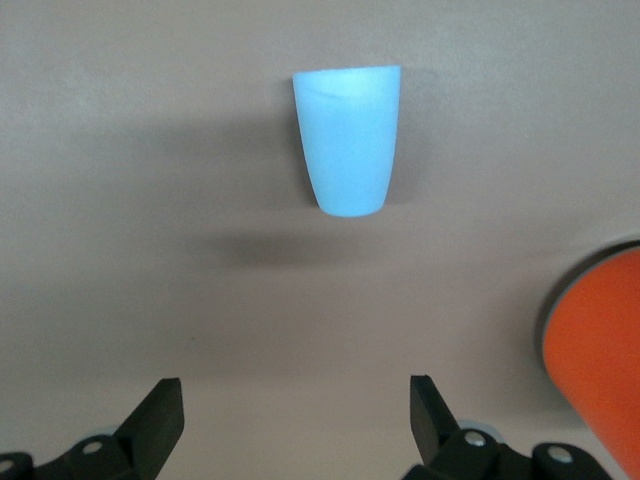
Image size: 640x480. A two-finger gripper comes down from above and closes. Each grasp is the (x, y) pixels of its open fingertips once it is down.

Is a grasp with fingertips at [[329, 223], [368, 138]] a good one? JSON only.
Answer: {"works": false, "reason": "finger_hits_object"}

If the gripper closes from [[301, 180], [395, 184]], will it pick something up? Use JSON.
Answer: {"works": true}

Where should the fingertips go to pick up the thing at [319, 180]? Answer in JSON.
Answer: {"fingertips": [[288, 149], [408, 142]]}

